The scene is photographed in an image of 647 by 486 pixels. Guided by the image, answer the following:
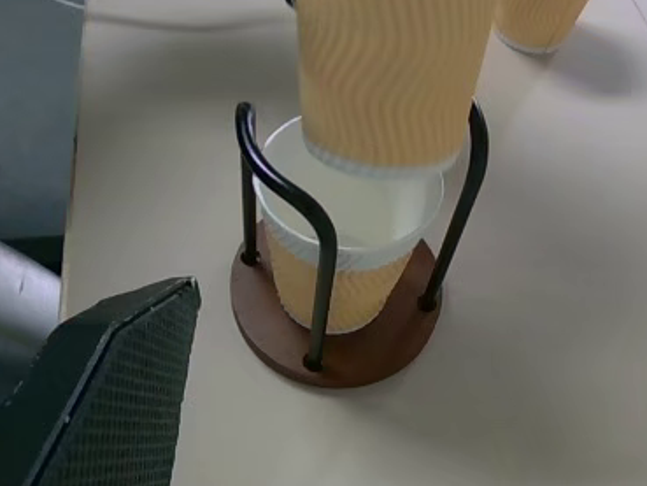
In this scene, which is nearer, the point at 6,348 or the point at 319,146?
the point at 319,146

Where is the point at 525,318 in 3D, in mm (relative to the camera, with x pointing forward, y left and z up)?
(344, -102, -38)

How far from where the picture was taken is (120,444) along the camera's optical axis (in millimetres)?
74

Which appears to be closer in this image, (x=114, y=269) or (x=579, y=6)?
(x=114, y=269)

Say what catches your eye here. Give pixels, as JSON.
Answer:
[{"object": "wire cup holder", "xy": [379, 350]}]

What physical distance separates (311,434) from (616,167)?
247mm

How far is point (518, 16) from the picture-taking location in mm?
444

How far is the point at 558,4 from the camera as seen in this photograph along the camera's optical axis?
1.398ft

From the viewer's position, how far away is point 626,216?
38.7 centimetres

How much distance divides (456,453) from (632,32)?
34.5 centimetres

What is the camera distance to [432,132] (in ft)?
0.698

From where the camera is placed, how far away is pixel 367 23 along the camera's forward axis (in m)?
0.188

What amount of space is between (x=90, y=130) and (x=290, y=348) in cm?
17.8

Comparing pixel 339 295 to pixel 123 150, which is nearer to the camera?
pixel 339 295

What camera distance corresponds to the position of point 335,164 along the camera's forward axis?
0.738 feet

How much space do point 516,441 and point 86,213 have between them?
0.240m

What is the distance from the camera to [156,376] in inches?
3.46

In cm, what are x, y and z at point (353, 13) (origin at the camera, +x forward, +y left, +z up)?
(18.7, -0.8, 6.3)
